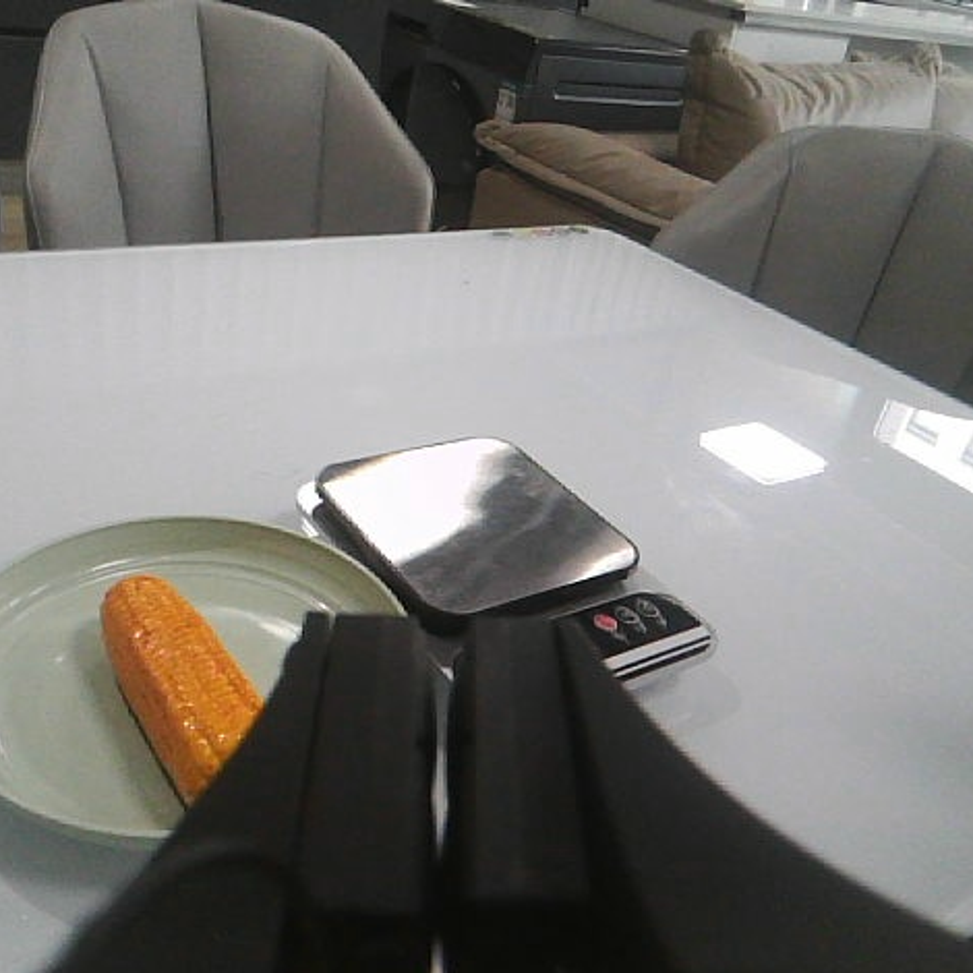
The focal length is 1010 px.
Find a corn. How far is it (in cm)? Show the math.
Position in the image: (187, 692)
Opposite edges: (130, 706), (227, 650)
Size in pixels = √((227 - 130)² + (706 - 650)²) = 112 px
True size ≈ 4.2 cm
Distance = focal length · true size / size in pixels = 1010 · 4.2 / 112 = 37.9 cm
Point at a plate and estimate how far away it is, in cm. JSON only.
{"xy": [32, 713], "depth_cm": 41.0}
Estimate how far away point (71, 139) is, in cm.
107.8
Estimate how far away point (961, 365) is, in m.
1.082
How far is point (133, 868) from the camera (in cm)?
36.2
